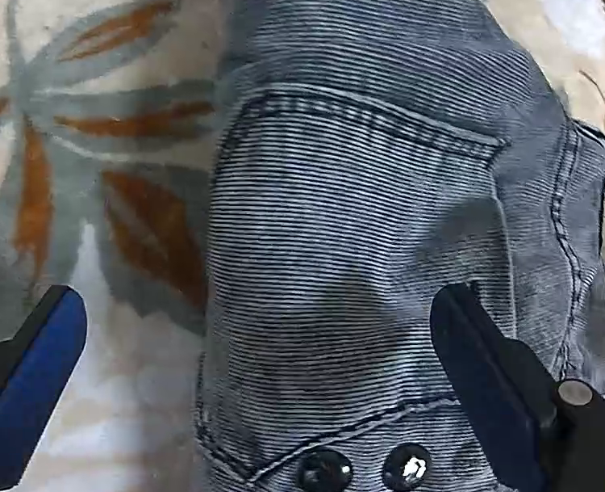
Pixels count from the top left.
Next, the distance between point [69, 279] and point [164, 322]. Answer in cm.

3.5 cm or so.

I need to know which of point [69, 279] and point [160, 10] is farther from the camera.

That would be point [160, 10].

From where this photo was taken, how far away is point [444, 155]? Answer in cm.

The camera is 13.6 cm from point [444, 155].

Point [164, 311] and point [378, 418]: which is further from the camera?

That's point [164, 311].

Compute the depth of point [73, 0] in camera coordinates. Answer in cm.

Around 15.6 cm.

